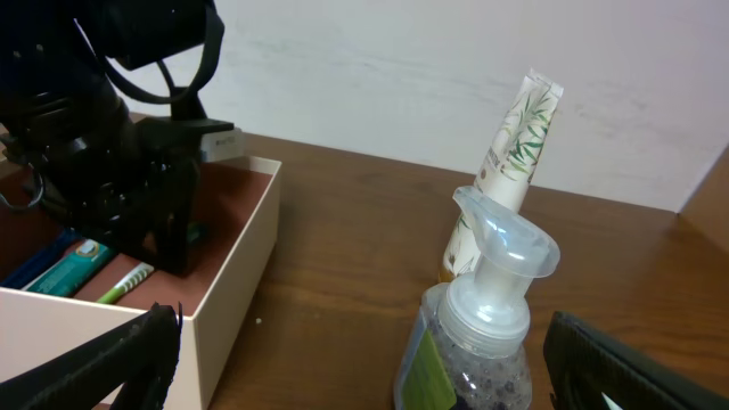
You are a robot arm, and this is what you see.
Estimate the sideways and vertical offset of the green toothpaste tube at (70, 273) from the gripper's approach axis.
It's 8.9 inches to the left and 3.8 inches down.
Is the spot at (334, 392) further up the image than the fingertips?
No.
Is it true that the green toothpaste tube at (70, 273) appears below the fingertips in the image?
No.
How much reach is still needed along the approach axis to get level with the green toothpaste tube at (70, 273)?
Approx. 6.4 inches.
